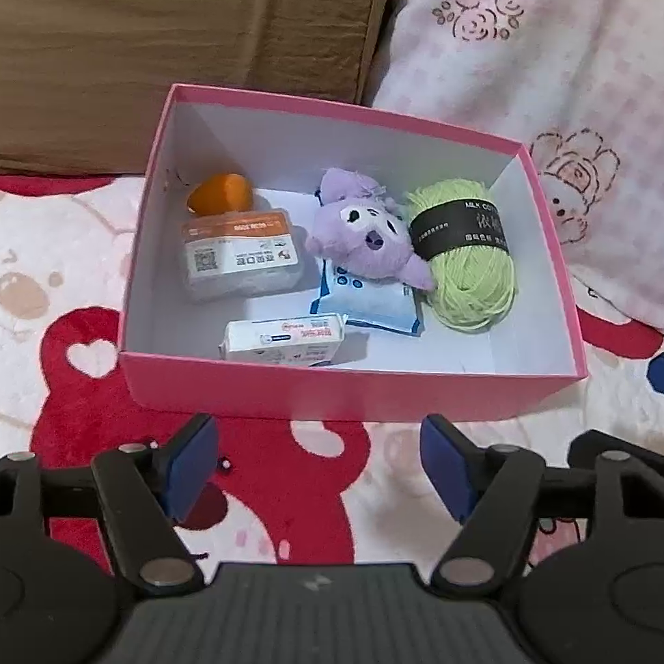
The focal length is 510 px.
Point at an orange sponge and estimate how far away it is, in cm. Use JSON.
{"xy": [226, 192], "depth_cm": 38.1}
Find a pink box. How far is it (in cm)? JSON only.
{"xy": [279, 140], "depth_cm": 38.2}
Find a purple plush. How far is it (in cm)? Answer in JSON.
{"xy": [359, 229], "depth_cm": 36.2}
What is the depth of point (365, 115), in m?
0.359
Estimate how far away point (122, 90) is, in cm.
35.2
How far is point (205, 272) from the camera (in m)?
0.353
